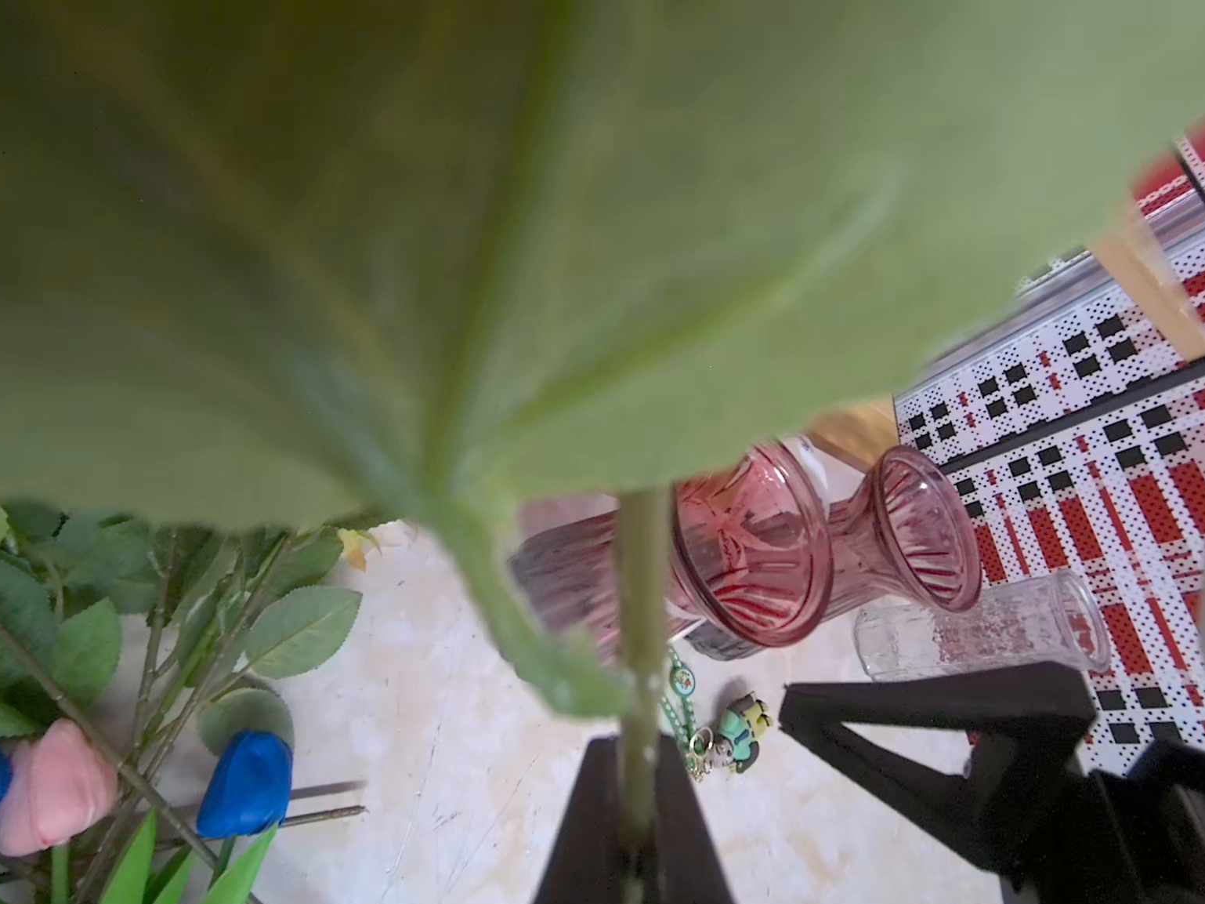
which direction does the blue tulip @ (x=246, y=798) need to be dragged to reach the pink tulip @ (x=63, y=792), right or left?
left
Is the blue tulip @ (x=246, y=798) narrow enough for the fingers, given they open to 9 centimetres?
yep
